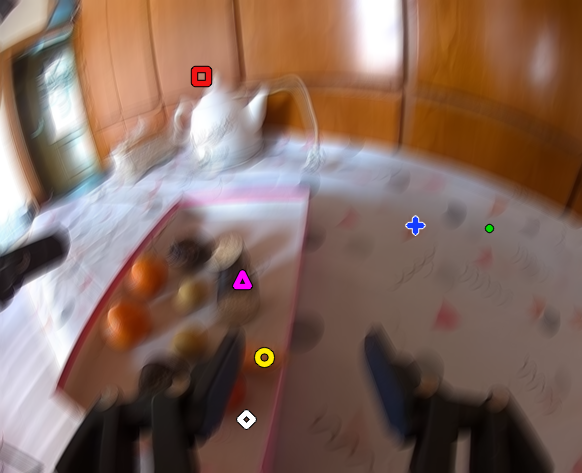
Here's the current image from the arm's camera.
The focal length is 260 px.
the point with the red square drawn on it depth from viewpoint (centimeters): 58.8
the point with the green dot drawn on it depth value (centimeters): 29.1
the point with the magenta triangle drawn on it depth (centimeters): 19.8
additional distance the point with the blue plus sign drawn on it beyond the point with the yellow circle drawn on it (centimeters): 16.5
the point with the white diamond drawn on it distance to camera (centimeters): 13.7
